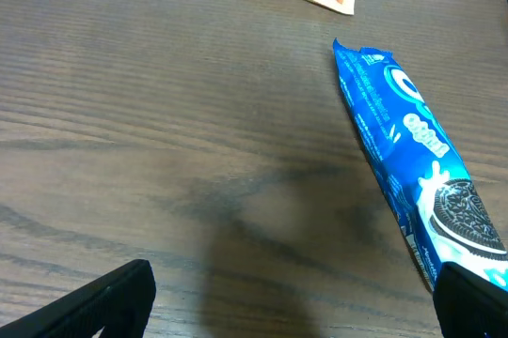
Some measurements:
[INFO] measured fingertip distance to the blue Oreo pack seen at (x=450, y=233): 10.2 centimetres
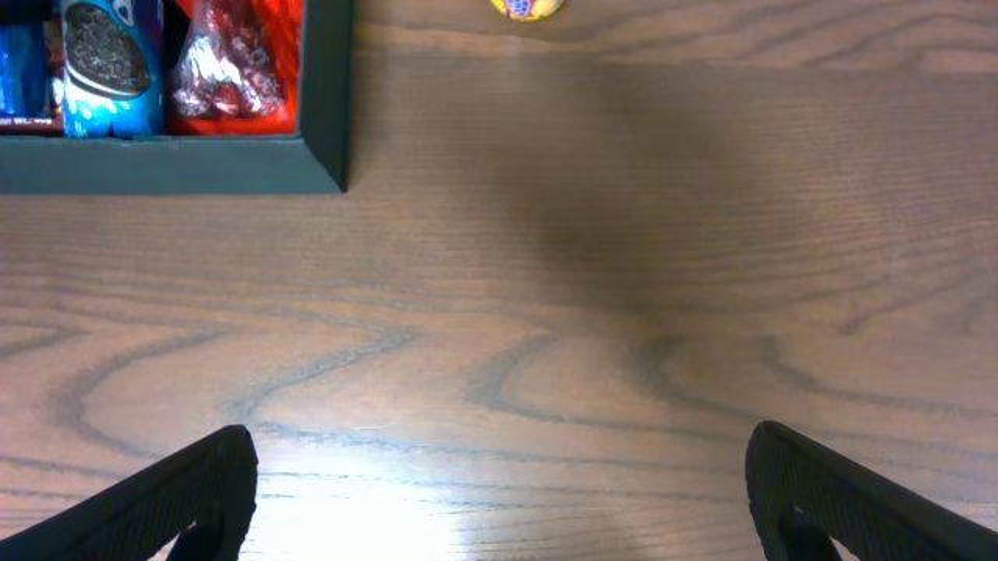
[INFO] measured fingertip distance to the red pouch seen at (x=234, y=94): 26.9 centimetres
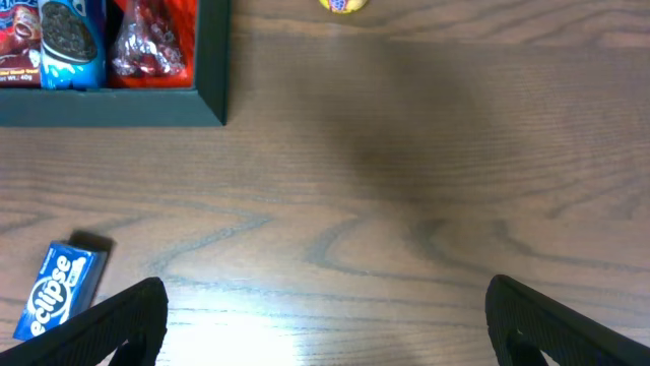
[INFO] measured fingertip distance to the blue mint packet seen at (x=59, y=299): 26.8 centimetres
